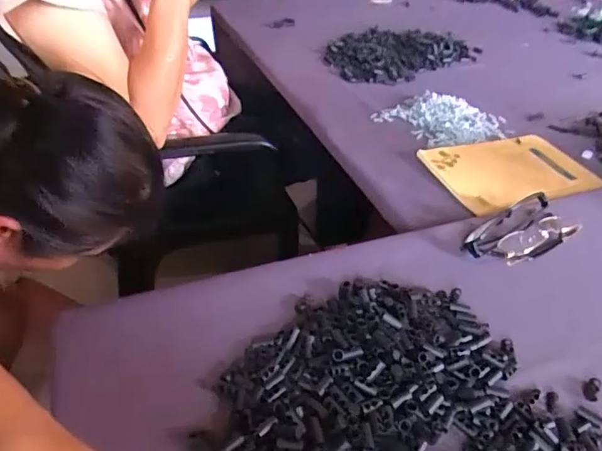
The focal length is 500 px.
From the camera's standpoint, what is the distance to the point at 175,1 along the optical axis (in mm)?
626

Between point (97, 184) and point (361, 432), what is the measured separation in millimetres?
325

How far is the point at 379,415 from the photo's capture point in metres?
0.36

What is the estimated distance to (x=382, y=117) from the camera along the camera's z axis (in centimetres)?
77.8

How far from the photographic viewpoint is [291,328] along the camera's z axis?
41.5 cm

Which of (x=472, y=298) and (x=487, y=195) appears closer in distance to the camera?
(x=472, y=298)

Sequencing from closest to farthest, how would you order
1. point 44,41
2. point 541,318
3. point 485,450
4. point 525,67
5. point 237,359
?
point 485,450
point 237,359
point 541,318
point 44,41
point 525,67

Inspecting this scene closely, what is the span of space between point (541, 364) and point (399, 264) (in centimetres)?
15.2

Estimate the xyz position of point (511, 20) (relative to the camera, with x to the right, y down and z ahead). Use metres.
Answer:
(0.523, -0.511, 1.242)

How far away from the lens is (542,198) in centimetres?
57.1

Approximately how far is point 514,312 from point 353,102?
0.55 meters

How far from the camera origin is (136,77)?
64.8cm

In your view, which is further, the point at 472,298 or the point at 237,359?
the point at 472,298

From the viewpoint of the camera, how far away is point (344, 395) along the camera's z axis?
1.214 ft

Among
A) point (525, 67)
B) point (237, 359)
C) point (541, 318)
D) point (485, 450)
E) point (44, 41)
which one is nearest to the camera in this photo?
point (485, 450)

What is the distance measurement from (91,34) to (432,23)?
3.285 ft

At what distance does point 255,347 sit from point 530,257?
0.976 feet

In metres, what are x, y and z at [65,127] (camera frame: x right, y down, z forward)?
(-0.218, -0.090, 0.460)

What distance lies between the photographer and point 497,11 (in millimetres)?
1301

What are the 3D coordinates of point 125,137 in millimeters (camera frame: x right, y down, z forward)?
(-174, -87, 493)

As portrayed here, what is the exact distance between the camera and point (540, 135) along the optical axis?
776 mm

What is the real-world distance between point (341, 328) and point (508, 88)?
73.9 centimetres

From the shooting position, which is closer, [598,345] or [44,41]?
[598,345]
